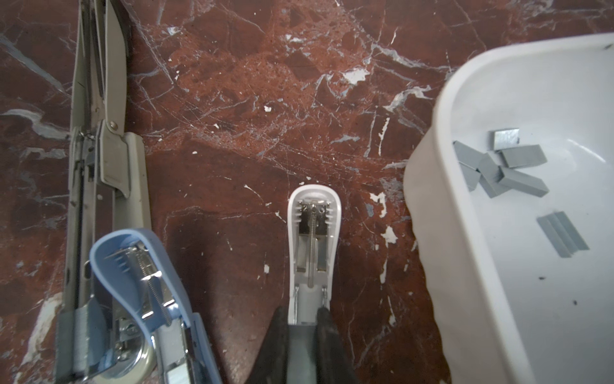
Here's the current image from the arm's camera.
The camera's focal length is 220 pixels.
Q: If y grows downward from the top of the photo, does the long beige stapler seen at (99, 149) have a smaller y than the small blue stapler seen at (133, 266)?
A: yes
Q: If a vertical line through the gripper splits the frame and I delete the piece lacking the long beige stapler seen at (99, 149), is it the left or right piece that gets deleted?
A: right
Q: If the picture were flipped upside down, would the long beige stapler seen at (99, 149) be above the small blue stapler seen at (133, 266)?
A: no
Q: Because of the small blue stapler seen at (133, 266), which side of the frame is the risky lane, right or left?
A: left
